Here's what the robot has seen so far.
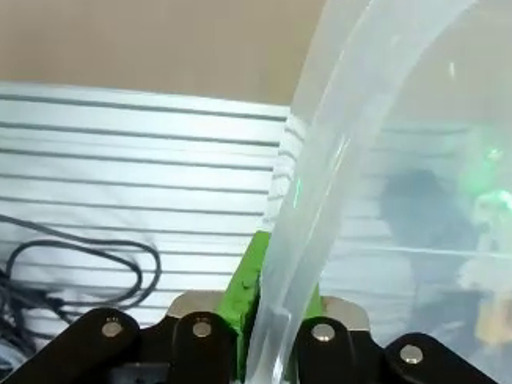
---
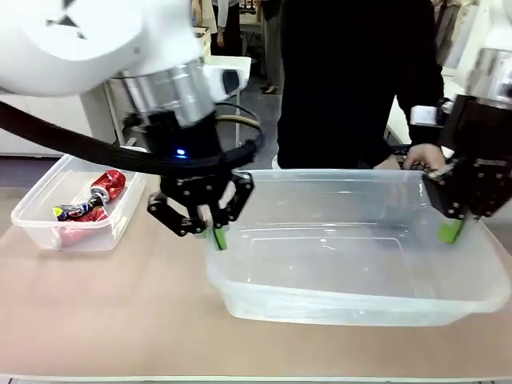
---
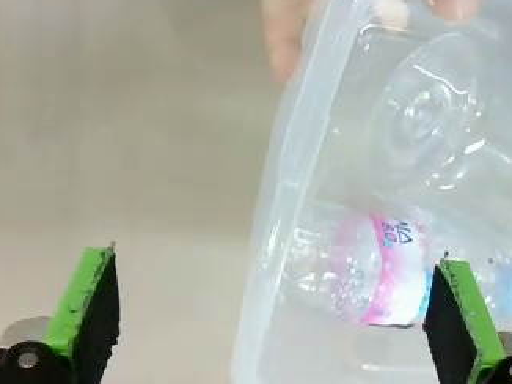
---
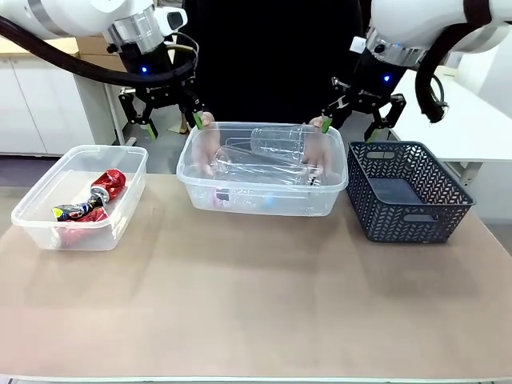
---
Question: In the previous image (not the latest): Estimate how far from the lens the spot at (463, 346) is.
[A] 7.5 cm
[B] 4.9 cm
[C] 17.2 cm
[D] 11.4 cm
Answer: [D] 11.4 cm

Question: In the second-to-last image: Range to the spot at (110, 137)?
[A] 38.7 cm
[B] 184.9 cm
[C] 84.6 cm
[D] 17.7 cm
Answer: [A] 38.7 cm

